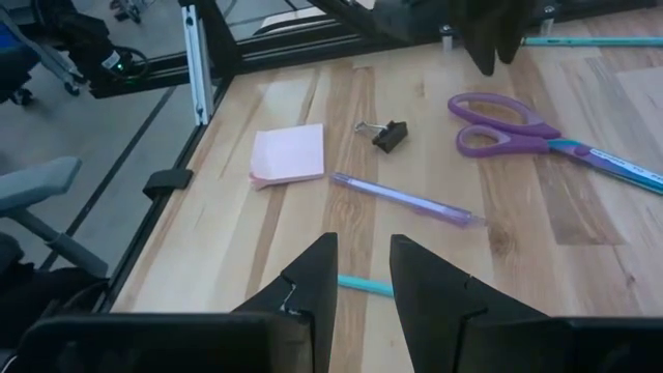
**Question:** In a Cartesian frame with y pointing up over the image, would subtracting the y of the small black clip at column 392, row 134 from the y of the teal pen at column 535, row 41 give a negative or positive number?
**Answer:** positive

**Question:** Would choosing the teal pen at column 535, row 41 be an error if the request was for whichever of the teal pen at column 535, row 41 and the small black clip at column 392, row 134 is further left in the image?
**Answer:** yes

**Question:** Suppose someone at the camera is told the purple scissors at column 530, row 138 is rightward of the small black clip at column 392, row 134. Were they told the truth?
**Answer:** yes

**Question:** Which side edge of the frame is the teal pen at column 535, row 41 farthest from: left or right?
**Answer:** left

**Question:** Treating the picture as a map oriented with south at the top, which is further south: the small black clip at column 392, row 134 or the teal pen at column 535, row 41?
**Answer:** the teal pen

